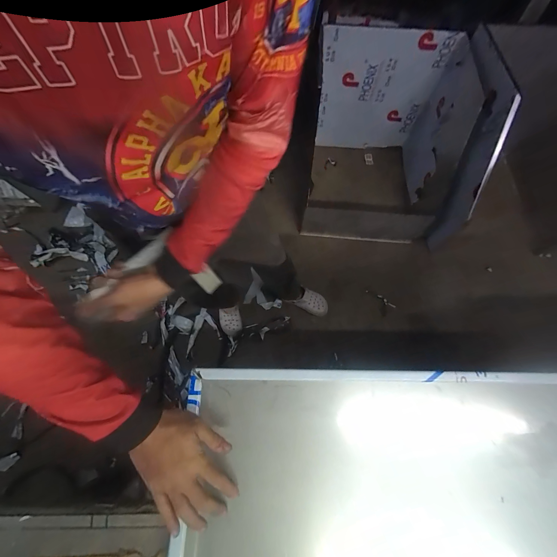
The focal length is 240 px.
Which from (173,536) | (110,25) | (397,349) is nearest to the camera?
(110,25)

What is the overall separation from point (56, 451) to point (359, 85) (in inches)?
89.25

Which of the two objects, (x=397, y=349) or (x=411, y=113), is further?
(x=411, y=113)

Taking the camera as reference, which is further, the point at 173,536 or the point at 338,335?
the point at 338,335

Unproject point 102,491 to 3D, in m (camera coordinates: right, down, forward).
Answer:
(-0.699, 0.847, 0.970)

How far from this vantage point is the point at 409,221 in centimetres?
126.7

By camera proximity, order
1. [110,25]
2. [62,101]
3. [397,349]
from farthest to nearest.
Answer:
[397,349], [62,101], [110,25]

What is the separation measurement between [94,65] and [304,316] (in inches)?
46.90

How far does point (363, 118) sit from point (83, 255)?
179.8 centimetres

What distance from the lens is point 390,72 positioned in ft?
4.156

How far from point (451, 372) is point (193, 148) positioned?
0.495 m

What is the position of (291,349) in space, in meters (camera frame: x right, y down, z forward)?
(0.062, 0.350, 1.204)

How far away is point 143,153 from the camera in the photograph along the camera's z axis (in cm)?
24.8

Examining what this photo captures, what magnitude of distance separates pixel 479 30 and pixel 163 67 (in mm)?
1589

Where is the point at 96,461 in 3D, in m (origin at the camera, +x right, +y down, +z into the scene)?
(-0.767, 0.772, 1.031)

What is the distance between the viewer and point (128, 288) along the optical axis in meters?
0.359

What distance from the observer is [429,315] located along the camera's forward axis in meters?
1.354

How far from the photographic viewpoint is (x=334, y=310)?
4.412ft

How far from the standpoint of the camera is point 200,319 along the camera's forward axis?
1.246 m

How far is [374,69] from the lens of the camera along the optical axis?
126.7cm

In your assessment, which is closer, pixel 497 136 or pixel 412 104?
pixel 497 136

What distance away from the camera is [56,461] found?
3.311ft

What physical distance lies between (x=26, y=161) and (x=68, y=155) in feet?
0.102
